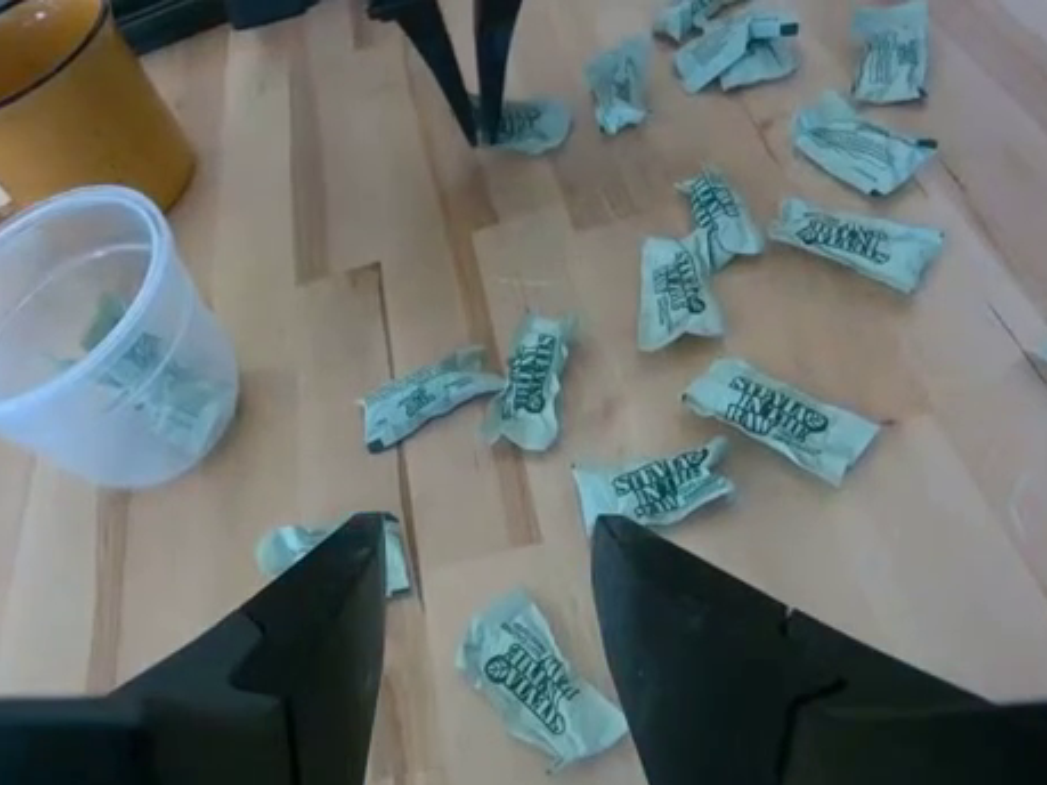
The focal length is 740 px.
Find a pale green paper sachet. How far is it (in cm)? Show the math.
Pixel: (886, 249)
Edges: (782, 203), (928, 264)
Apparent size = √((928 - 782)² + (264 - 203)²) = 158 px
Real size ≈ 5.5 cm
Depth = focal length × real size / apparent size = 740 × 5.5 / 158 = 25.8 cm
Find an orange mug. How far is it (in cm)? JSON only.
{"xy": [35, 99], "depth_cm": 33.6}
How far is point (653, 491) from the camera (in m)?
0.237
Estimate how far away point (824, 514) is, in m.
0.227
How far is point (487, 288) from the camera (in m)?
0.316
